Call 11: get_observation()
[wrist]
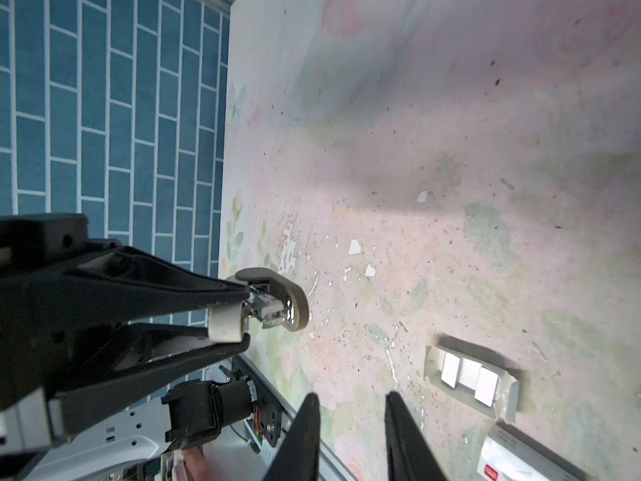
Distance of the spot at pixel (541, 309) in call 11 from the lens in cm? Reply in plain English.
About 16.8 cm from the camera.
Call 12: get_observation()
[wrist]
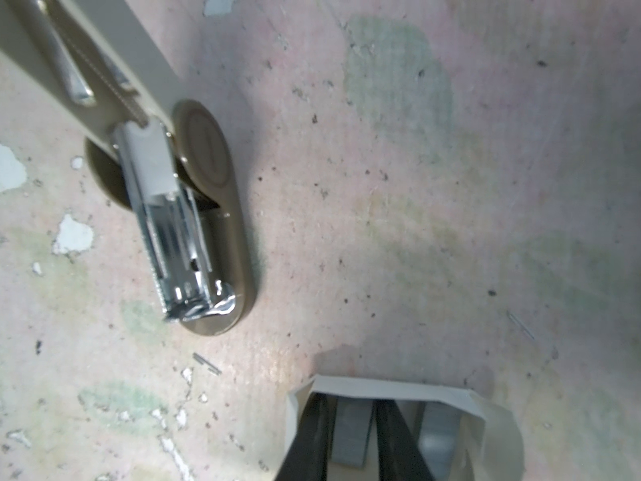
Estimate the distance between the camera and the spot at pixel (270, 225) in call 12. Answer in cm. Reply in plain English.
The camera is 9.7 cm from the spot at pixel (270, 225) in call 12.
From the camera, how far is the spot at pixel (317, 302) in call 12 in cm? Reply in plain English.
Depth: 9.5 cm.
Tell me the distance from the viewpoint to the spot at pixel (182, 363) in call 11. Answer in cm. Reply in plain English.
The camera is 13.2 cm from the spot at pixel (182, 363) in call 11.
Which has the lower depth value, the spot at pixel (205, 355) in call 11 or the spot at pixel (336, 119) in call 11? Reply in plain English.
Closer: the spot at pixel (205, 355) in call 11
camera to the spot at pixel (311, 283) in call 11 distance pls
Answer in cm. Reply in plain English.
Somewhere near 38.2 cm.
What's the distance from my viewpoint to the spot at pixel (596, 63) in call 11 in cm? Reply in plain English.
Roughly 15.2 cm.
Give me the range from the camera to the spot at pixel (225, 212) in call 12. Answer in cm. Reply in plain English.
8.9 cm, roughly.
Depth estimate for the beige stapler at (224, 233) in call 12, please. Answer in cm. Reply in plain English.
About 8.9 cm from the camera.
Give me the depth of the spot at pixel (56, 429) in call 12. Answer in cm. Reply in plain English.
Roughly 11.5 cm from the viewpoint.
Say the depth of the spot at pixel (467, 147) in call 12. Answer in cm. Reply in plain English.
Roughly 8.5 cm from the viewpoint.
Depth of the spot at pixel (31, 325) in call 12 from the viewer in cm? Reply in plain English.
Depth: 11.5 cm.
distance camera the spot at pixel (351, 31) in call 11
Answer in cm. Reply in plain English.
The camera is 33.0 cm from the spot at pixel (351, 31) in call 11.
